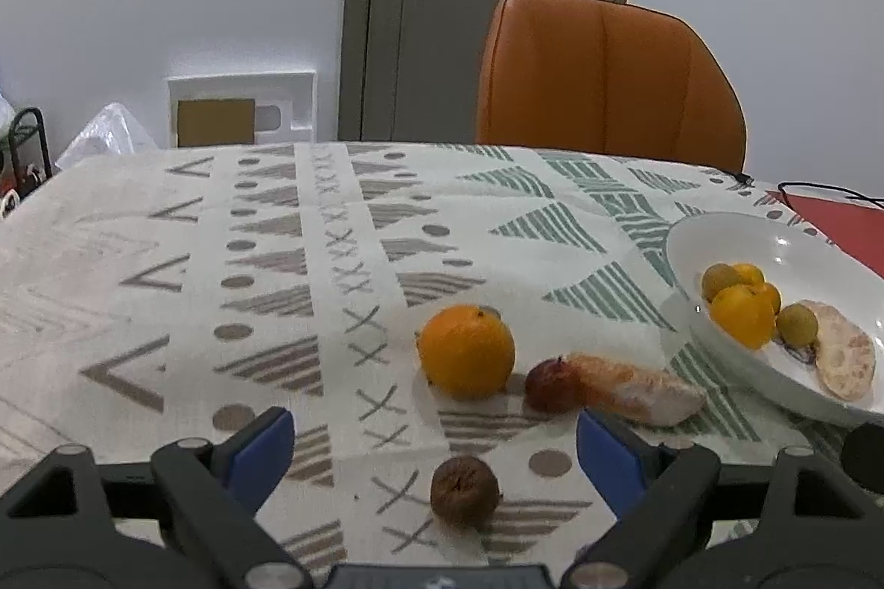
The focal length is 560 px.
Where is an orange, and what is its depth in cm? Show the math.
Pixel: (465, 346)
Opposite edges: (418, 352), (514, 352)
Size in pixels = 514 - 418 = 96 px
Real size ~ 4.1 cm
Depth = focal length * real size / size in pixels = 560 * 4.1 / 96 = 23.9 cm
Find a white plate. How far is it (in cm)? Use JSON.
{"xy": [800, 266], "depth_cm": 34.0}
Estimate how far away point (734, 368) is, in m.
0.246
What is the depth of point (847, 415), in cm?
20.4
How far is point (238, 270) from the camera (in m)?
0.299
